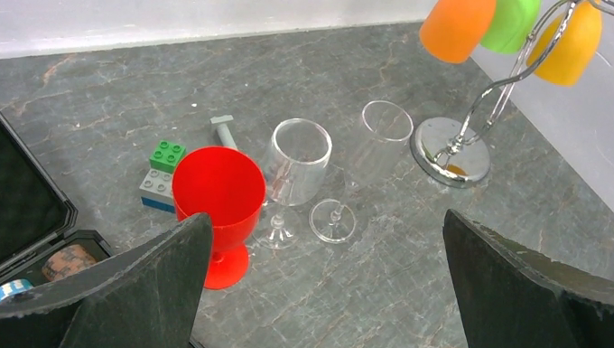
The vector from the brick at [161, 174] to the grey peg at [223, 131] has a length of 11.4 cm.
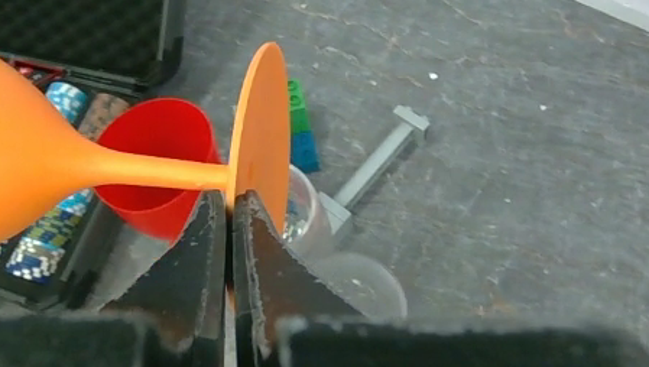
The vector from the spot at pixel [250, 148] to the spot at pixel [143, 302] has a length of 7.1 cm.
